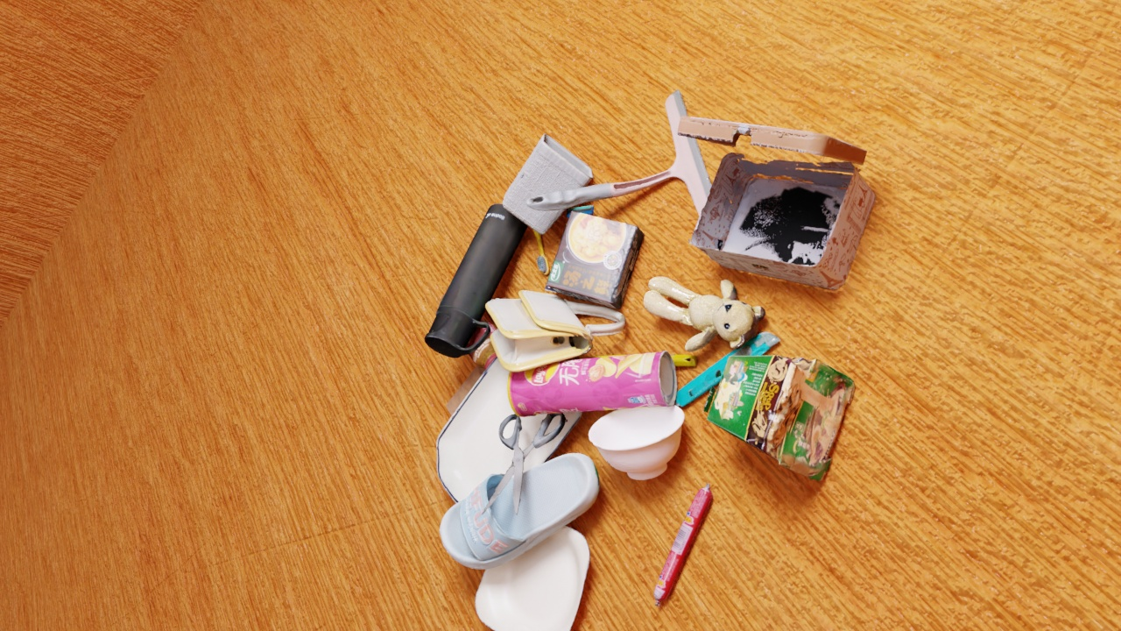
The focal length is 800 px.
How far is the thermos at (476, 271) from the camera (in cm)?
120.3
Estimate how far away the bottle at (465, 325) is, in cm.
122.9
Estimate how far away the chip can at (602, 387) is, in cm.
102.6
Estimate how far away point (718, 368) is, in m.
0.971
